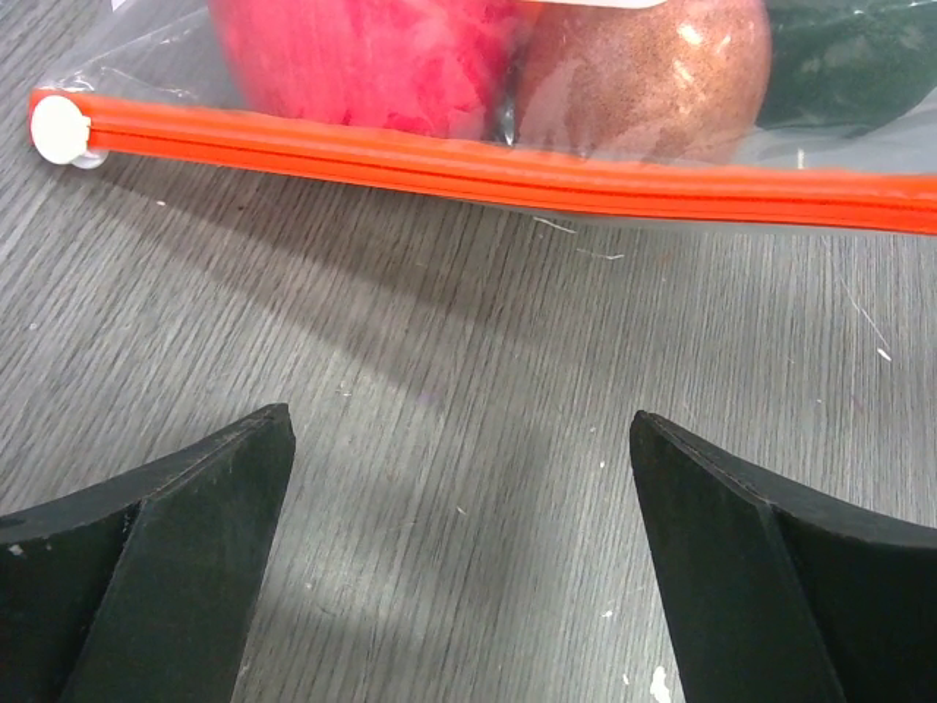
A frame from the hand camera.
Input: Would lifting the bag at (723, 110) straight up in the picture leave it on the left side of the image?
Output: no
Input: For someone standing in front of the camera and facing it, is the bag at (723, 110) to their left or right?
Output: left
